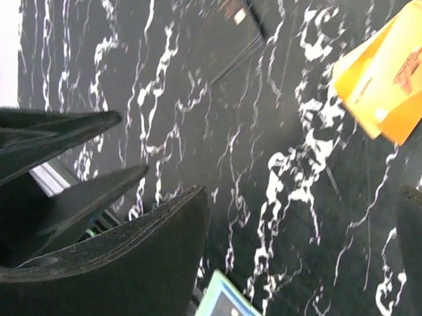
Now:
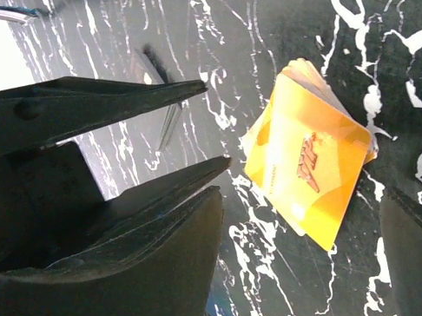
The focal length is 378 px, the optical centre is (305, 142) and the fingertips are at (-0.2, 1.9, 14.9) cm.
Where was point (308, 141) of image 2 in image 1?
[415, 53]
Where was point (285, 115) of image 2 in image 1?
[400, 33]
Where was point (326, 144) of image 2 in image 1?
out of view
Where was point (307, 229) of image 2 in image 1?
[384, 129]
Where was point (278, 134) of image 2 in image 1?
[386, 50]
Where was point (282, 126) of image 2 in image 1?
[394, 42]
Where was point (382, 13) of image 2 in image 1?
out of view
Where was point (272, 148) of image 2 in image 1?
[374, 62]
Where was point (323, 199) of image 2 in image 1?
[411, 98]
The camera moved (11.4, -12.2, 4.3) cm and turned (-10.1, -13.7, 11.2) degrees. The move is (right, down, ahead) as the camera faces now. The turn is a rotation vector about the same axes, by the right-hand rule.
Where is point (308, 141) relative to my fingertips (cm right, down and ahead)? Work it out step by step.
Same point in image 1: (415, 53)
Lens distortion: small
Without the rotation = (415, 53) rotated by (10.1, 13.7, -11.2) degrees = (503, -69)
Parallax in y = -69 - 141 = -210 px
Pixels from centre = -69 - 142 = -211 px
Depth = (focal length * move down - pixels from centre * move ahead) / parallax = (378 * (-12.2) - (-211) * 4.3) / (-210) = (-4611.6 - (-907.3)) / (-210) = -3704.3 / (-210) = 17.6 cm
Right of the camera = (x - centre x) * depth / focal length = (308 - 305) * 17.6 / 378 = 0.1 cm
Down from the camera = (y - centre y) * depth / focal length = (141 - 142) * 17.6 / 378 = 0.0 cm
Offset = (right, down, depth) - fingertips = (0.1, 0.0, 17.6) - (-0.2, 1.9, 14.9) = (0.3, -1.9, 2.7) cm
If I closed now, would that point be between the fingertips? no
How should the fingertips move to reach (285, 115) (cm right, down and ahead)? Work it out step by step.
Same point in image 1: (400, 33)
Lens distortion: small
Without the rotation = (400, 33) rotated by (10.1, 13.7, -11.2) degrees = (481, -88)
Parallax in y = -88 - 115 = -203 px
Pixels from centre = -88 - 142 = -230 px
Depth = (focal length * move down - pixels from centre * move ahead) / parallax = (378 * (-12.2) - (-230) * 4.3) / (-203) = (-4611.6 - (-989)) / (-203) = -3622.6 / (-203) = 17.8 cm
Right of the camera = (x - centre x) * depth / focal length = (285 - 305) * 17.8 / 378 = -0.9 cm
Down from the camera = (y - centre y) * depth / focal length = (115 - 142) * 17.8 / 378 = -1.3 cm
Offset = (right, down, depth) - fingertips = (-0.9, -1.3, 17.8) - (-0.2, 1.9, 14.9) = (-0.7, -3.2, 2.9) cm
If I closed now, would that point be between the fingertips? no
